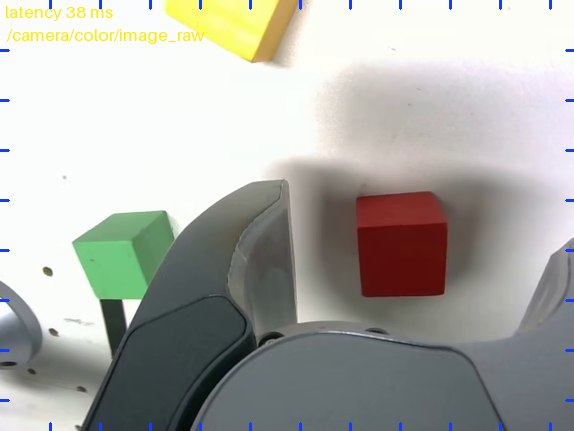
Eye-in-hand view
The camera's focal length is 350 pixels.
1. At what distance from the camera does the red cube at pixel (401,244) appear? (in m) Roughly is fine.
Around 0.16 metres.
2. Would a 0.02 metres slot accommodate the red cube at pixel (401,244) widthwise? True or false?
False.
